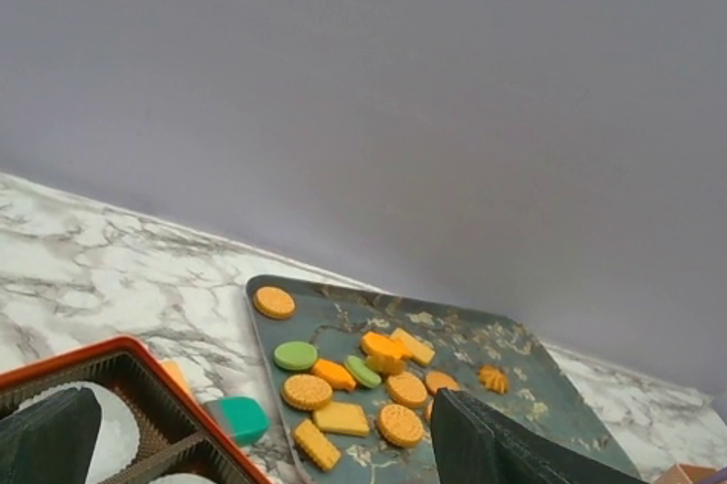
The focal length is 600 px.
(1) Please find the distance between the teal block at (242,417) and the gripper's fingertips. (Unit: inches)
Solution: 15.0 inches, roughly.
